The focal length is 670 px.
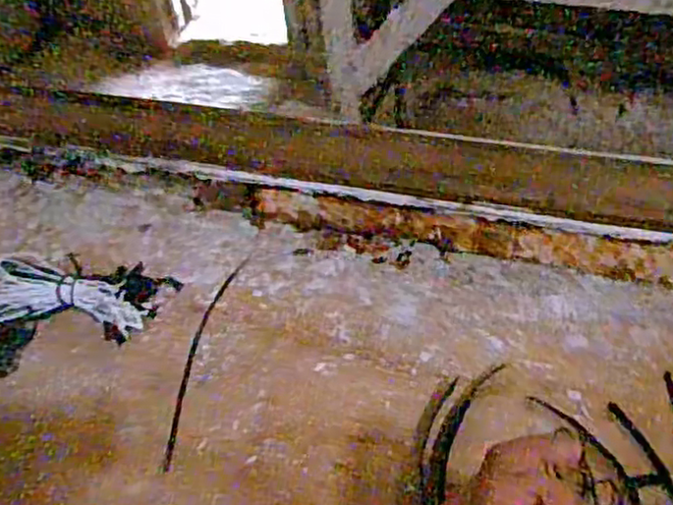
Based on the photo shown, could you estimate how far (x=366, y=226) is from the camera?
656mm

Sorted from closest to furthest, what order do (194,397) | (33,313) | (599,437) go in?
(599,437) → (194,397) → (33,313)

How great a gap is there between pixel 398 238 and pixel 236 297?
16.5cm

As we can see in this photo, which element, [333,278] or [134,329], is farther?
[333,278]

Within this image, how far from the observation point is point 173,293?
2.023 ft

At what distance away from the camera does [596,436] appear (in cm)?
47.4

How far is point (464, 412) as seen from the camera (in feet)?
1.652

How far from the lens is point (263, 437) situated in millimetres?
500

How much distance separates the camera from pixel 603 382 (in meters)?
0.514

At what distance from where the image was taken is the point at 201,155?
76.0cm

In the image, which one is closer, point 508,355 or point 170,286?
point 508,355

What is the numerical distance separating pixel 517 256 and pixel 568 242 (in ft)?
0.155

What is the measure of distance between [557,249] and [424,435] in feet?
0.728

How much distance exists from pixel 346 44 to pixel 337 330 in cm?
118.0

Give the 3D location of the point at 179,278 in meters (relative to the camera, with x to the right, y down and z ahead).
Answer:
(-0.146, 0.024, 0.635)

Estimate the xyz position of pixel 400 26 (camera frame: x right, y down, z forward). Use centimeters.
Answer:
(14.8, -52.5, 155.2)

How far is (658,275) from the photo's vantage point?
57.4 cm

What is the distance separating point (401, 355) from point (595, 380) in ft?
0.508

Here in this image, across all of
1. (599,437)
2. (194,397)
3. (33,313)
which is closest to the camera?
(599,437)

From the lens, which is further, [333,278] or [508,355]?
[333,278]

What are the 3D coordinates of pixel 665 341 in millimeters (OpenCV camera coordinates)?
(271, 73, 539)

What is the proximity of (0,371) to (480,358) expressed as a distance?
0.389m

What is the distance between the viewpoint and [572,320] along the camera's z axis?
1.871 feet
